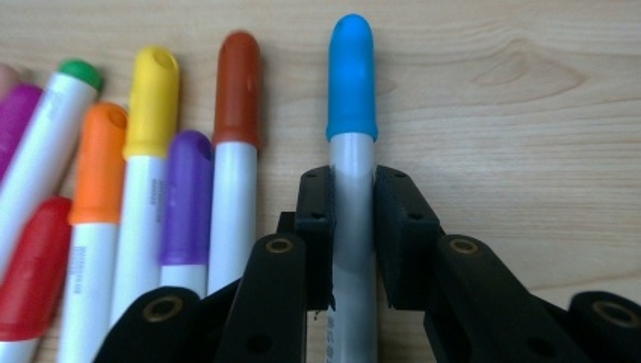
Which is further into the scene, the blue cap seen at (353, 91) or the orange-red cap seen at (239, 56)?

The orange-red cap

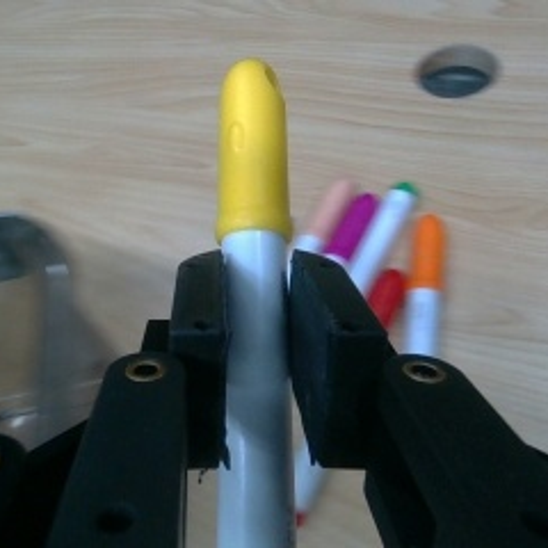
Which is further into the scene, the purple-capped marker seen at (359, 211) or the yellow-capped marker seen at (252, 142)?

The purple-capped marker

